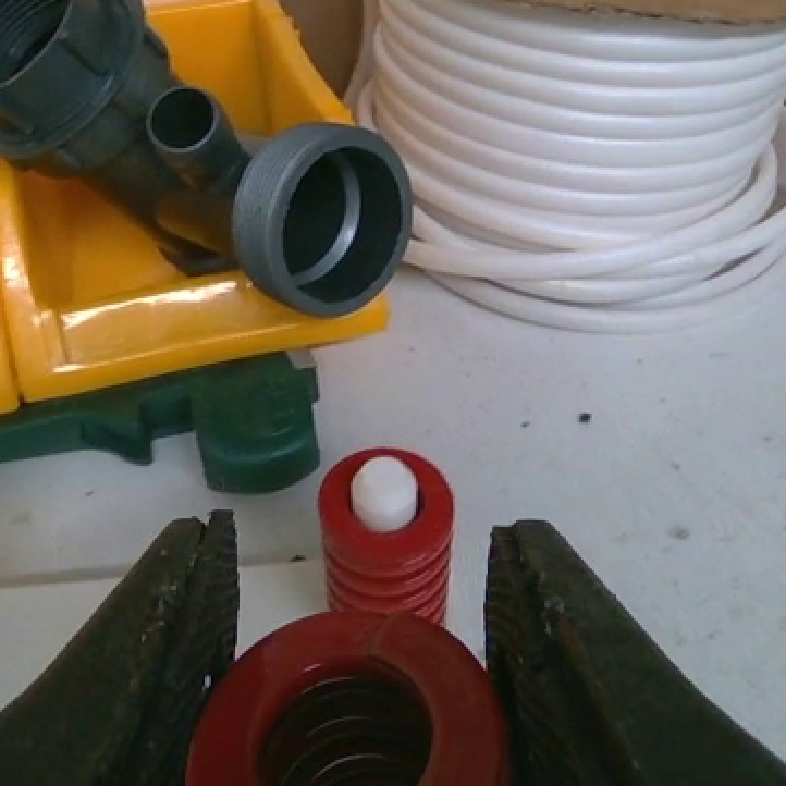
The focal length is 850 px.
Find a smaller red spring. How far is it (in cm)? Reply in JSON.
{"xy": [386, 538], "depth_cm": 17.5}
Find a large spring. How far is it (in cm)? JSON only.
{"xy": [345, 719], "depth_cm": 8.5}
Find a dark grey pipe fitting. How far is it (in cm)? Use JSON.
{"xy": [164, 133], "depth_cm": 24.3}
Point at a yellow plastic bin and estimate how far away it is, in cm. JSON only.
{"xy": [123, 321], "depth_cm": 26.3}
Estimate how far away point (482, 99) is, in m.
0.285
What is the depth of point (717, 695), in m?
0.211
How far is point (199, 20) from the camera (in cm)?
37.3
